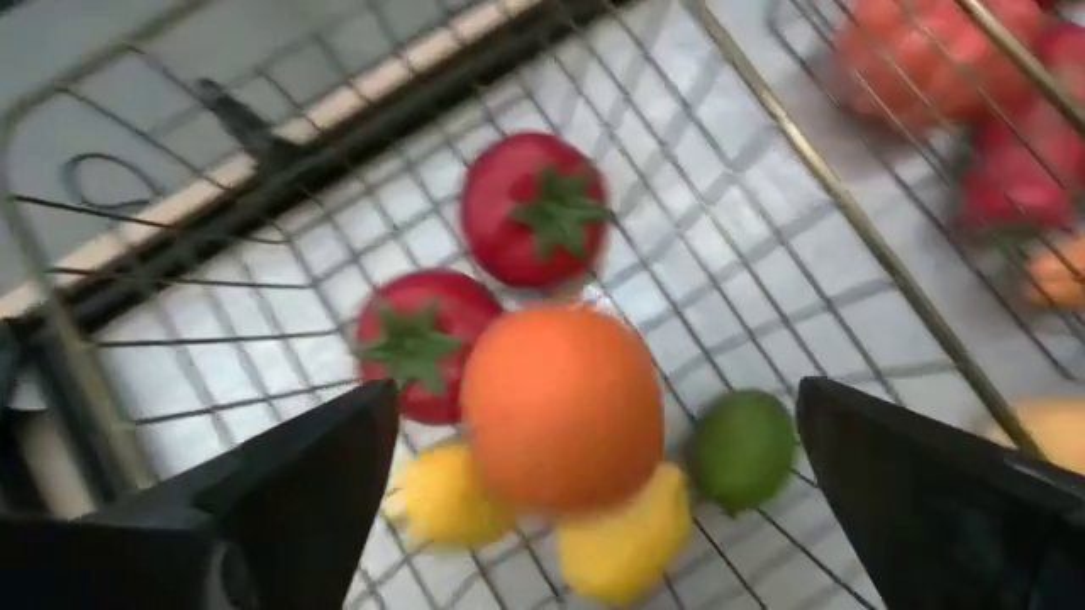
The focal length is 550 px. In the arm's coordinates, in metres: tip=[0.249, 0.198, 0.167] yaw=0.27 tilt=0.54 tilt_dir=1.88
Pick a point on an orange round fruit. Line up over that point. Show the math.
Orange round fruit: at (560, 407)
Where the gripper would land: (586, 409)
Offset right in the image ~ -0.008 m
Offset up in the image ~ 0.000 m
Image right, in the arm's axes = (cos(yaw), sin(yaw)) = (cos(0.27), sin(0.27)) = (0.964, 0.267)
Image up, in the arm's axes = (-sin(yaw), cos(yaw)) = (-0.267, 0.964)
Move = offset right * image right + offset up * image up = -0.008 * (0.964, 0.267) + 0.000 * (-0.267, 0.964) = (-0.008, -0.002) m
Target = tip + move = (0.249, 0.198) + (-0.008, -0.002) = (0.241, 0.196) m
Distance to move = sqrt((-0.008)**2 + (-0.002)**2) = 0.008 m
Already lined up (within 0.02 m)? 0.008 < 0.02, so yes
